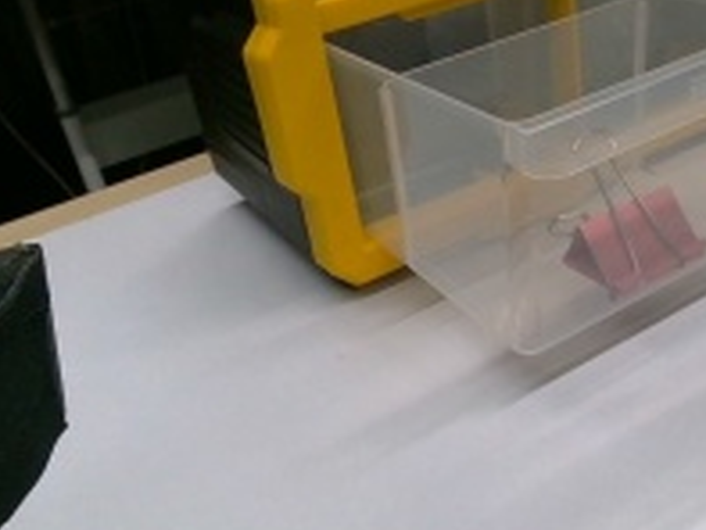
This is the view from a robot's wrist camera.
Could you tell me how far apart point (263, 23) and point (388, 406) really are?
14.0 cm.

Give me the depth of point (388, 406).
26.5 cm.

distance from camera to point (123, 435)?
27.9 cm.

